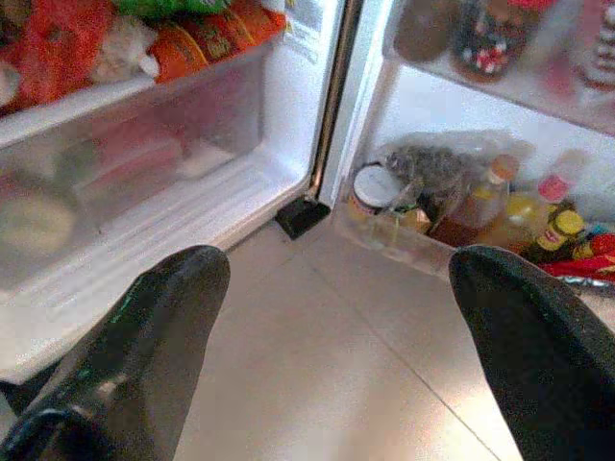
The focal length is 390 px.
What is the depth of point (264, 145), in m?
0.785
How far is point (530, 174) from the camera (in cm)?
53.5
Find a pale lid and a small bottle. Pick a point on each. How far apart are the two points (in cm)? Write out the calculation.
Pale lid: at (379, 187), depth: about 62.3 cm
Small bottle: at (485, 201), depth: about 57.3 cm
Offset in the image plane: about 15.1 cm
Depth offset = 62.3 - 57.3 = 5.0 cm
Total distance = sqrt(offset in the image plane^2 + depth offset^2) = sqrt(15.1^2 + 5.0^2) = 15.9 cm
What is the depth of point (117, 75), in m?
0.460
